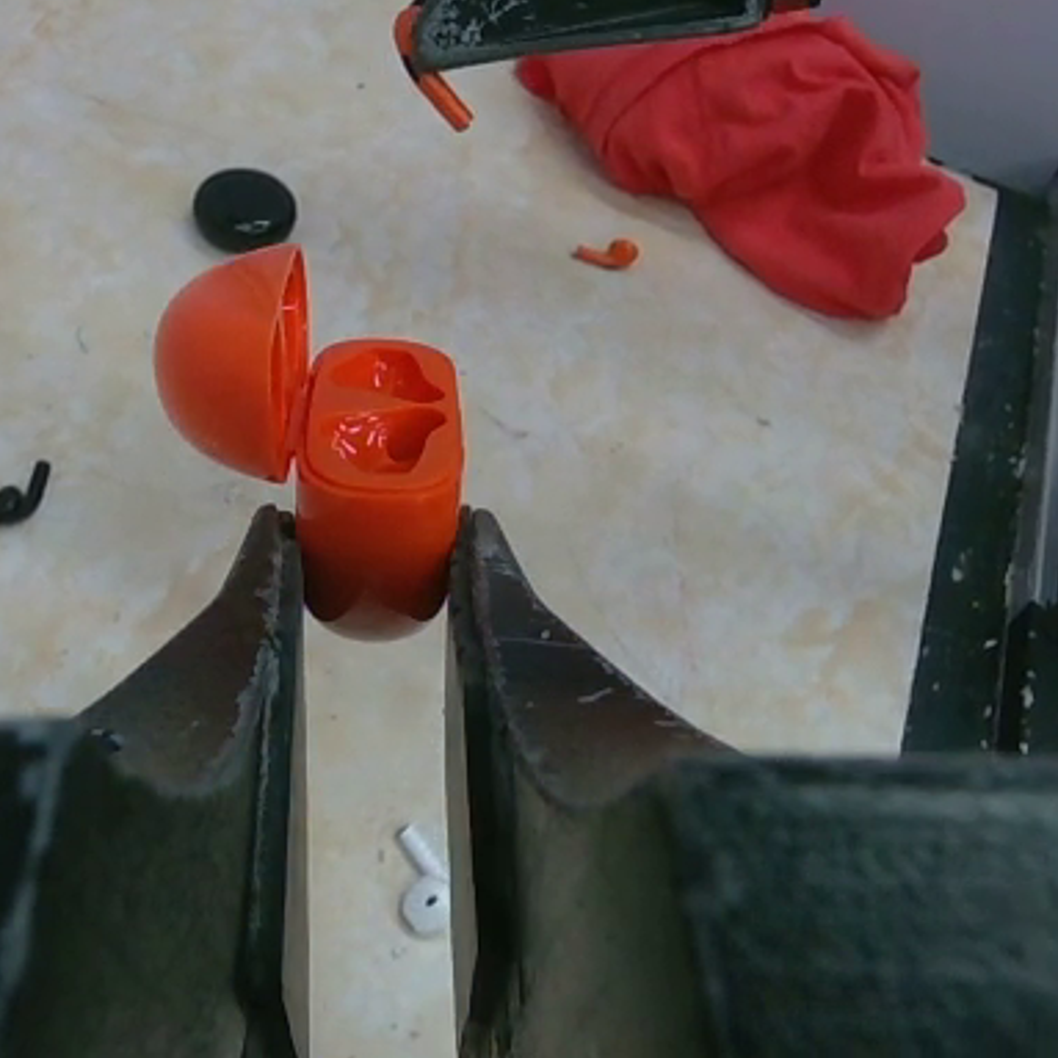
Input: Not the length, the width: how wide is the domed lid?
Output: 18 mm
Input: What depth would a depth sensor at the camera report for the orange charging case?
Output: 133 mm
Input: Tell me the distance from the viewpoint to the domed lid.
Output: 122 mm
